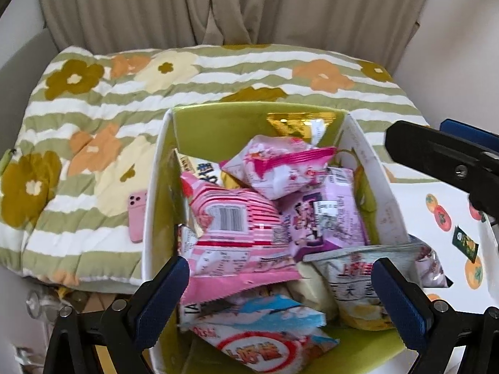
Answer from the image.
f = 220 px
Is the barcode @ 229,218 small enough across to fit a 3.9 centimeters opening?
Yes

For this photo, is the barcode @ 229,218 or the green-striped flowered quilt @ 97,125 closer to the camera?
barcode

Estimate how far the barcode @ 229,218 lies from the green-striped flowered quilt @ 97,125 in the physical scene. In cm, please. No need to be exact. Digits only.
79

